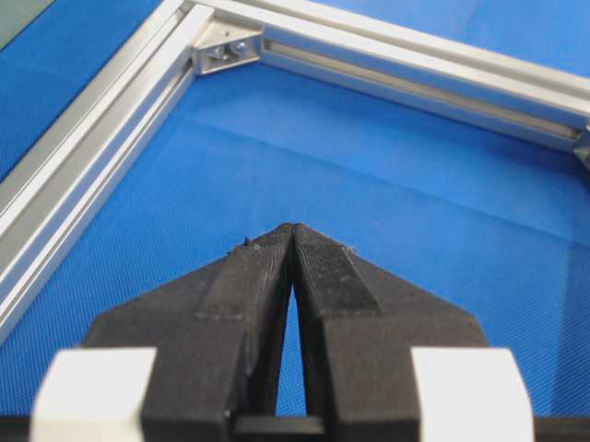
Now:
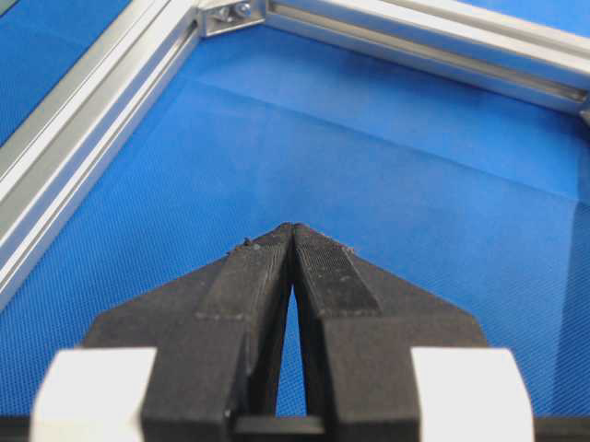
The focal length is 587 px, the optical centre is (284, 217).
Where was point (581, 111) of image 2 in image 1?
[575, 150]
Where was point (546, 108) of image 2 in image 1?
[539, 146]
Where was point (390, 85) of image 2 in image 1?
[384, 123]
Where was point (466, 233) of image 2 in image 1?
[462, 272]
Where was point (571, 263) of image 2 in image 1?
[567, 303]
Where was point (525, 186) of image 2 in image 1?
[520, 224]
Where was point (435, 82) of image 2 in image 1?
[429, 120]
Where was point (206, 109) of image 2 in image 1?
[202, 146]
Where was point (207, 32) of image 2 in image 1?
[203, 70]
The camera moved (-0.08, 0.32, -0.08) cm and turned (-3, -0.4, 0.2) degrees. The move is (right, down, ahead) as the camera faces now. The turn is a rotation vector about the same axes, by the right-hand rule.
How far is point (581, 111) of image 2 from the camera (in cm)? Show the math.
In image 1: (575, 150)
Lens distortion: small
Corrected for the turn = (575, 150) rotated by (3, 0.4, -0.2) degrees = (582, 117)
Disparity in y = 117 - 111 = 6 px, too small to triangulate
Depth by eye ≈ 29.8 cm
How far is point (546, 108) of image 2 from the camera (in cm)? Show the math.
In image 1: (539, 146)
Lens distortion: small
Corrected for the turn = (539, 146) rotated by (3, 0.4, -0.2) degrees = (546, 113)
Disparity in y = 113 - 108 = 5 px, too small to triangulate
Depth by eye ≈ 31.3 cm
